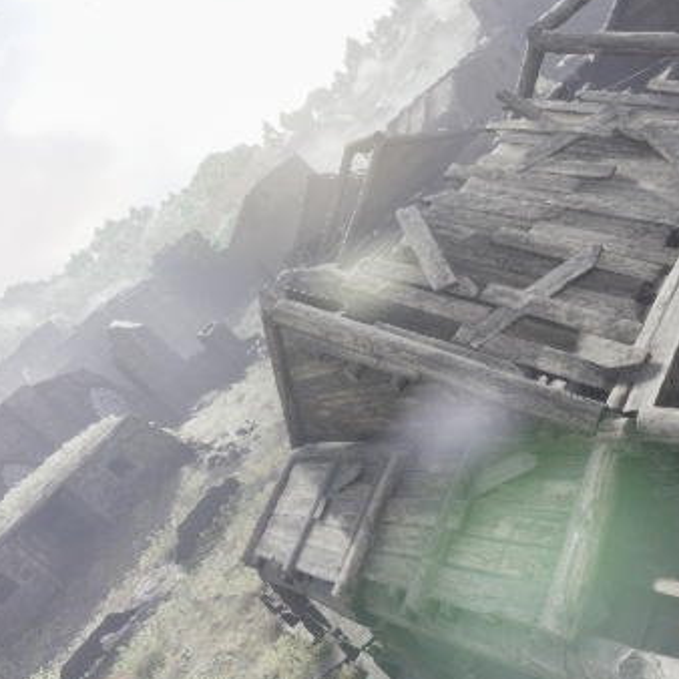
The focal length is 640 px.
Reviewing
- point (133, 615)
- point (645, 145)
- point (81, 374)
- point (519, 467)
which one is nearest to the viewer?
point (519, 467)

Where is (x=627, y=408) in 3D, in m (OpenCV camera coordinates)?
(3.30, 0.79, 7.00)

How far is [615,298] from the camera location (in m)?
8.37

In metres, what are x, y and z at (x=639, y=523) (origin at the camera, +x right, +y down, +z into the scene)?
(3.66, 2.23, 7.45)

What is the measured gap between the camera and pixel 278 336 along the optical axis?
1055cm

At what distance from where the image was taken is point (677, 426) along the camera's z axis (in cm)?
632

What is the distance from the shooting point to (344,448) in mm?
12304

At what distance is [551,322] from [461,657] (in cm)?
588

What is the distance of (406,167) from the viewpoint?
969 inches

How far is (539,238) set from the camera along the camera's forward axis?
31.4 feet

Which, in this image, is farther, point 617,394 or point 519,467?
point 519,467

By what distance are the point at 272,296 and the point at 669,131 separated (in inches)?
282

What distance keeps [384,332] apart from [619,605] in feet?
17.0

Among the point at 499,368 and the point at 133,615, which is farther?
the point at 133,615

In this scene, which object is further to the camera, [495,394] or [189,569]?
[189,569]

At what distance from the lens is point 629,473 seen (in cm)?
695

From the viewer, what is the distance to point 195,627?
17.8m

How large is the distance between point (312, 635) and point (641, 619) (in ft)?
26.0

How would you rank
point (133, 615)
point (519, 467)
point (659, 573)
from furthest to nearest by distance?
point (133, 615) > point (659, 573) > point (519, 467)

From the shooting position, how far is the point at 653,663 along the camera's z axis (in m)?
5.49

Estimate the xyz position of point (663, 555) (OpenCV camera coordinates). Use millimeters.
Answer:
(4025, 2672, 7561)

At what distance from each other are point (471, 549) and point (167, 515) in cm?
1819

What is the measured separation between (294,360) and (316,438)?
10.3 ft
